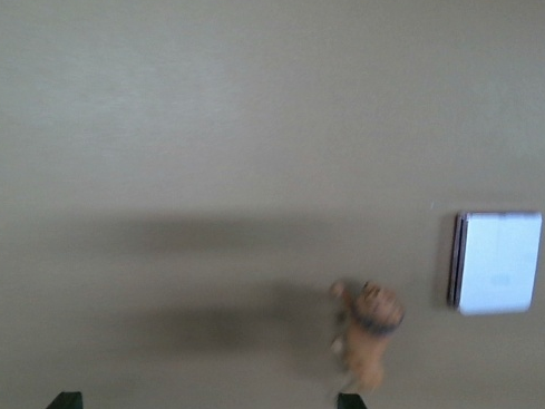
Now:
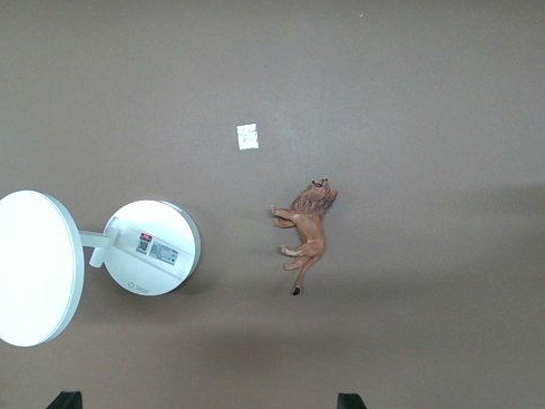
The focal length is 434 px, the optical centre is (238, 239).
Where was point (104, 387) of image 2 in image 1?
out of view
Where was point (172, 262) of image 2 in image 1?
out of view
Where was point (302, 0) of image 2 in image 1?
out of view
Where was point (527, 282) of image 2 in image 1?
[279, 333]
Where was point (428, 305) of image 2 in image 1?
[140, 372]
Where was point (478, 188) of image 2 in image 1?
[208, 198]
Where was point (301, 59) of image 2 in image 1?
out of view
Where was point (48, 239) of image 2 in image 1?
out of view
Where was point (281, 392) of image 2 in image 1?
out of view
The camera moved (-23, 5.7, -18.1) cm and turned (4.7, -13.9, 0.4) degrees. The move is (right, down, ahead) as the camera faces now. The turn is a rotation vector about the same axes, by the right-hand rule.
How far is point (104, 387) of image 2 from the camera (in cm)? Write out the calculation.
In image 1: out of view, so can't triangulate
Depth ≈ 58.6 cm
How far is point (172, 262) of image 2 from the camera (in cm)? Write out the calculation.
In image 1: out of view, so can't triangulate
Depth ≈ 53.3 cm
